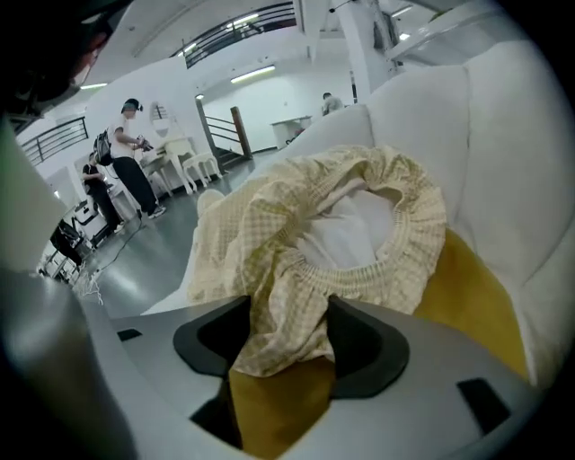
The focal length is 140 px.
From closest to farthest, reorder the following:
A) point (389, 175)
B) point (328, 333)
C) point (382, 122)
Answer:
1. point (328, 333)
2. point (389, 175)
3. point (382, 122)

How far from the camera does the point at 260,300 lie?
8.9cm

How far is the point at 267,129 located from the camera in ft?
11.398

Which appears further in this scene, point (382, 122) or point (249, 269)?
point (382, 122)

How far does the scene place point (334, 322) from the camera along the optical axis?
73 millimetres

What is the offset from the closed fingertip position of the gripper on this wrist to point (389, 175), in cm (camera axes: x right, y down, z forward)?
(13.8, -12.5, 3.8)

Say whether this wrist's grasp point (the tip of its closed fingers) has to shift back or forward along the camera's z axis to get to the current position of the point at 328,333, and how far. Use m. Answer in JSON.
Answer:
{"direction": "back", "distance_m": 0.029}

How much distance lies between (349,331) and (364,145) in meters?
0.283

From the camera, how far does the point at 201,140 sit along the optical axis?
1534mm

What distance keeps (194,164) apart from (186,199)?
43.8 centimetres

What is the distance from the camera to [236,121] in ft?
8.075

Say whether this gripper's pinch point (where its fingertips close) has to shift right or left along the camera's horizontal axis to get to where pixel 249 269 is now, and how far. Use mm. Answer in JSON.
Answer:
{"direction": "left", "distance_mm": 20}

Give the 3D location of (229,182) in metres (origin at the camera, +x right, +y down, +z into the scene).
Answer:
(-0.764, -0.636, 1.638)

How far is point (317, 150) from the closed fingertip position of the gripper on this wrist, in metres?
0.261

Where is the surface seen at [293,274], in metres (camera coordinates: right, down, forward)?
(0.004, 0.031, 0.095)

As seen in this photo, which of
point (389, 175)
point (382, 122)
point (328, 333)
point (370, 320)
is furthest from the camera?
point (382, 122)

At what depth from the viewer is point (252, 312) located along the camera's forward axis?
0.284ft

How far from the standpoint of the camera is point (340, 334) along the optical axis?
68 mm

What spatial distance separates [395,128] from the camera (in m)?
0.160

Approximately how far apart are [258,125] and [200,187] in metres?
3.081

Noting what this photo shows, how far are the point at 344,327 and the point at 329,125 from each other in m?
0.352

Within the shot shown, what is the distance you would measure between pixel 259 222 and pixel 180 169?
6.639 ft

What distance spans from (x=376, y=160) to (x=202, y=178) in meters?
1.959

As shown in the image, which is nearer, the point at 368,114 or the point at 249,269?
the point at 249,269

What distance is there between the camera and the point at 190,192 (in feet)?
5.050

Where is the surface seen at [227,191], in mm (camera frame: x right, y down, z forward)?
(-656, -431, 1375)

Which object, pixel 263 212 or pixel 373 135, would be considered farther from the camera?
pixel 373 135
